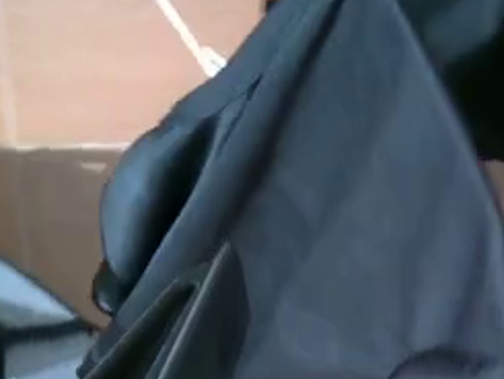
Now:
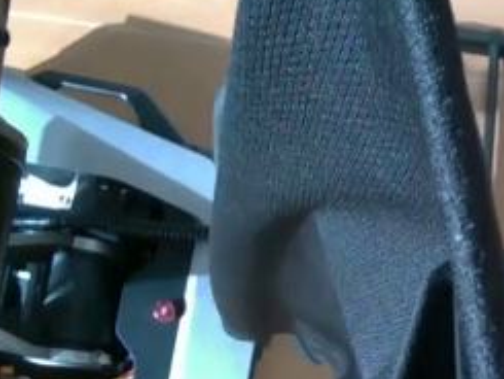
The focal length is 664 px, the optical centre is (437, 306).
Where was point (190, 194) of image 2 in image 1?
out of view
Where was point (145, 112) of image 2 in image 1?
out of view
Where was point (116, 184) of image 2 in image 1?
out of view
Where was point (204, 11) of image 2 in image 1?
out of view
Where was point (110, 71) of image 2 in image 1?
out of view
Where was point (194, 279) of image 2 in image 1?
out of view
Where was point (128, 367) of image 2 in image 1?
out of view
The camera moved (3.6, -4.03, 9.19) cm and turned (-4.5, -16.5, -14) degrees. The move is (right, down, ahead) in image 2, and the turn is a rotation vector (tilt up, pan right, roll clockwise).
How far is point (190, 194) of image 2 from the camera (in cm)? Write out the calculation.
Match in image 1: out of view, so can't triangulate
Depth ~ 87.2 cm
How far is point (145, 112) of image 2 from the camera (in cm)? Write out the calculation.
Match in image 1: out of view, so can't triangulate
Depth ~ 91.8 cm
